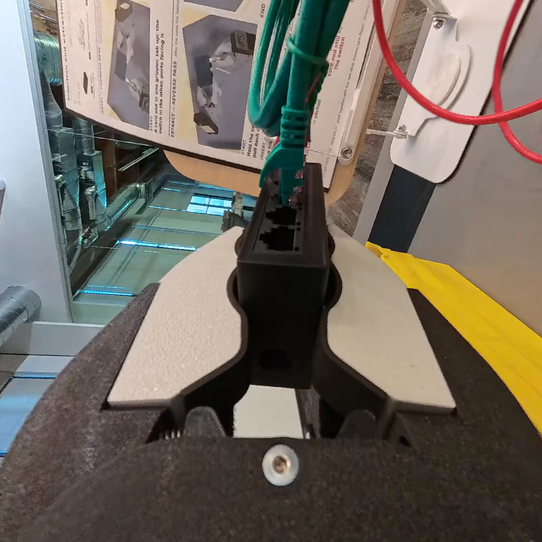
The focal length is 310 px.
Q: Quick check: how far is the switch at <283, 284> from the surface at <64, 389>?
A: About 5.3 cm apart.
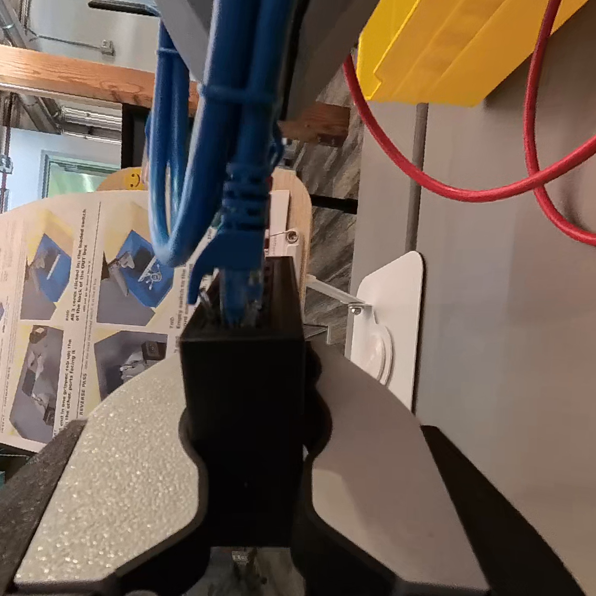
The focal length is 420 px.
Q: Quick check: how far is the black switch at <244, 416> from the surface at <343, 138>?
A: About 332.8 cm apart.
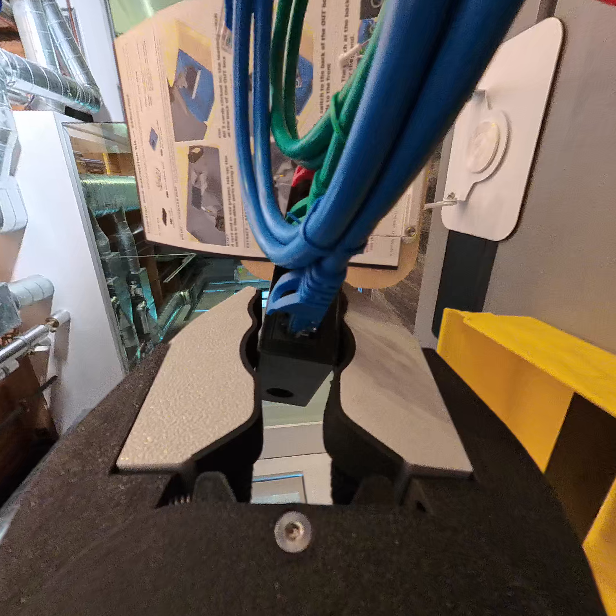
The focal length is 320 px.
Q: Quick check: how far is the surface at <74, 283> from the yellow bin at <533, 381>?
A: About 313.7 cm apart.
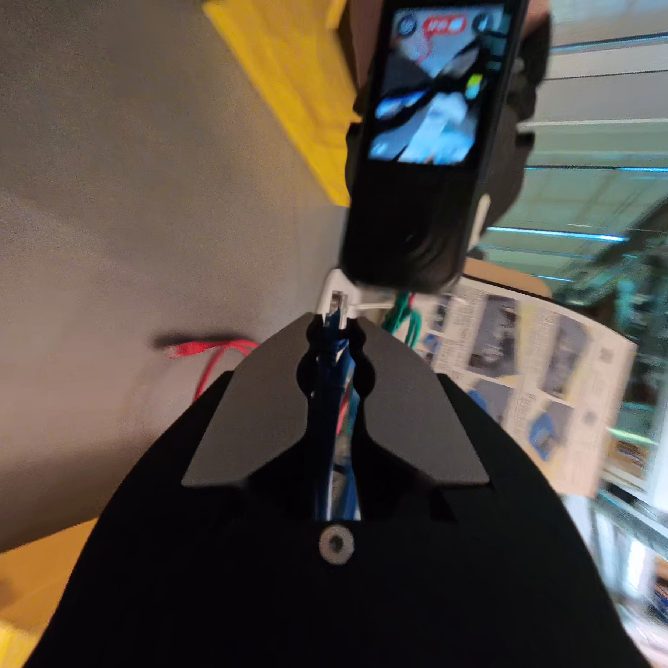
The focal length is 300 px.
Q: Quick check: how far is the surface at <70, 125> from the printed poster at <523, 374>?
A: About 55.0 cm apart.
